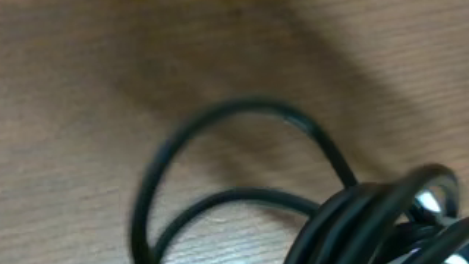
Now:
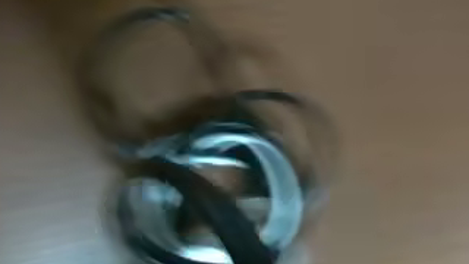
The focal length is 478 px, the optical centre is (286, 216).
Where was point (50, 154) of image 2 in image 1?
[68, 172]
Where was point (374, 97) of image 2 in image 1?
[424, 102]
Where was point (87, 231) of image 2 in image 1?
[104, 249]
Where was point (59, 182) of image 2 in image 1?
[76, 200]
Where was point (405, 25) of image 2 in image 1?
[461, 18]
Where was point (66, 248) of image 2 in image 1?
out of view
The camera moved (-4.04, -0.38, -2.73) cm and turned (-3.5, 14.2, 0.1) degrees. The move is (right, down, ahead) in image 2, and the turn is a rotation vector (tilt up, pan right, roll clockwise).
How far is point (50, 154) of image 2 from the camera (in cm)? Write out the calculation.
In image 1: (68, 172)
Lens distortion: small
With the camera's turn undone = (68, 172) rotated by (3.5, -14.2, -0.1) degrees = (-100, 133)
Disparity in x = -100 - 50 = -150 px
Pixels from centre = -100 - 286 = -386 px
Depth = (focal length * move right - pixels from centre * move ahead) / disparity = (478 * (-4.04) - (-386) * (-2.73)) / (-150) = (-1931.12 - 1053.78) / (-150) = -2984.9 / (-150) = 19.9 cm
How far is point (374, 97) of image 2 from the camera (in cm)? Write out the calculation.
In image 1: (424, 102)
Lens distortion: small
With the camera's turn undone = (424, 102) rotated by (3.5, -14.2, -0.1) degrees = (303, 76)
Disparity in x = 303 - 374 = -71 px
Pixels from centre = 303 - 286 = 17 px
Depth = (focal length * move right - pixels from centre * move ahead) / disparity = (478 * (-4.04) - 17 * (-2.73)) / (-71) = (-1931.12 - (-46.41)) / (-71) = -1884.71 / (-71) = 26.5 cm
